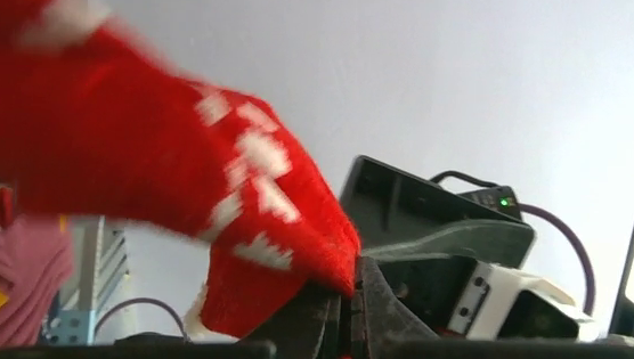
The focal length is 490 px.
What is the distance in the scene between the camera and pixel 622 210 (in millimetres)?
864

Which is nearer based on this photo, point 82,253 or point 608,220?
point 82,253

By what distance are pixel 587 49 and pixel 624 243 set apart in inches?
14.89

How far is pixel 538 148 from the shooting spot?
2.683 feet

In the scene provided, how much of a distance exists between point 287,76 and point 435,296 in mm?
544

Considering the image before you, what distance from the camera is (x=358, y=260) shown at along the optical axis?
12.8 cm

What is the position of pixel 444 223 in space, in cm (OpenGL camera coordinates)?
(6.5, -2.3, -24.8)

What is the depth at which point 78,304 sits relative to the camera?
0.47 meters

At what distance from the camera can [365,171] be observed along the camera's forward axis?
250 mm

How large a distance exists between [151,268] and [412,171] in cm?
47.3

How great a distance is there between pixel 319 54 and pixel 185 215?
683 mm

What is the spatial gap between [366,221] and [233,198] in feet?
0.40

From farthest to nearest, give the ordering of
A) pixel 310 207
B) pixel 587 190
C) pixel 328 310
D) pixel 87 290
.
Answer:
pixel 587 190, pixel 87 290, pixel 310 207, pixel 328 310

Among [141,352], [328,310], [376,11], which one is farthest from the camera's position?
[376,11]

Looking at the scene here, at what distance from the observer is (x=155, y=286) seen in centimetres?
86.5

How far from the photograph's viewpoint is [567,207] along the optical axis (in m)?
0.85

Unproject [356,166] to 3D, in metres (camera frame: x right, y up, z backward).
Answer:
(0.020, 0.006, -0.248)

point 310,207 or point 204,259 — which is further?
point 204,259

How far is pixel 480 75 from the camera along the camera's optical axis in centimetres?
77.7

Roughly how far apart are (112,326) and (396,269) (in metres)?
0.65

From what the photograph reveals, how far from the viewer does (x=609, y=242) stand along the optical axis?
0.88m

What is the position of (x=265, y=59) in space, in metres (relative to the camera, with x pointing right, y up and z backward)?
(-0.076, 0.178, -0.749)

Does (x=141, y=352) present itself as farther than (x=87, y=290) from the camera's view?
No
